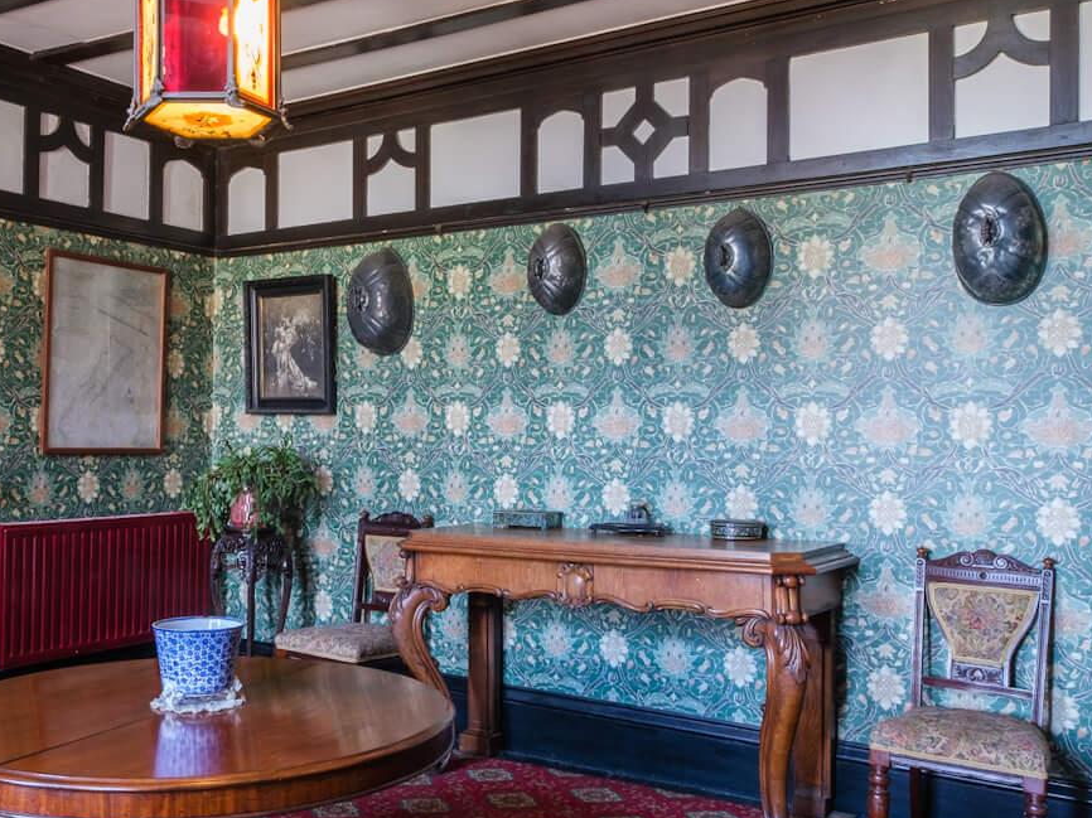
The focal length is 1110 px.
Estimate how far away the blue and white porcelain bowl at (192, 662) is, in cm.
269.7
